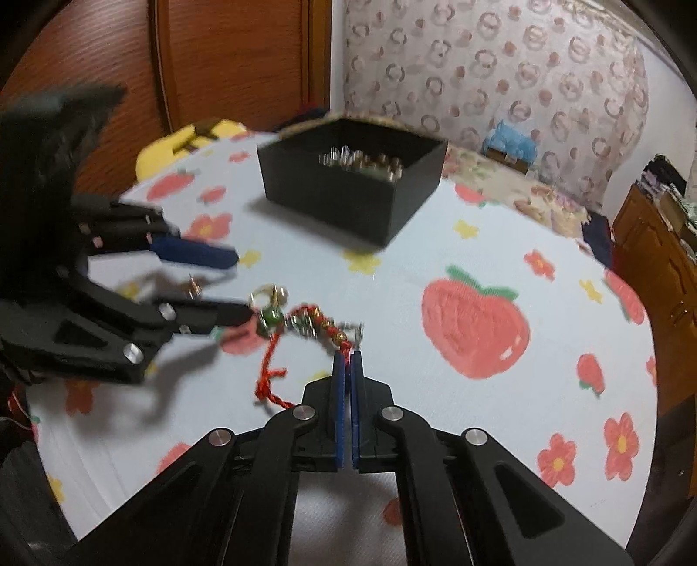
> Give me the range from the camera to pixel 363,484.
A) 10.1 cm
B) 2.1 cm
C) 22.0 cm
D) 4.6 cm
A
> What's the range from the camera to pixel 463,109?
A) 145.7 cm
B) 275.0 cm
A
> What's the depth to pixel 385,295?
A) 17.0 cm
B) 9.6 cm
A
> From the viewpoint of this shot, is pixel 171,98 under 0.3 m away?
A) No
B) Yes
A
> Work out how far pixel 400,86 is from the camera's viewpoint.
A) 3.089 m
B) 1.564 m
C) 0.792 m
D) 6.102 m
B
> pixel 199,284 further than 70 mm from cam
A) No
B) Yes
B
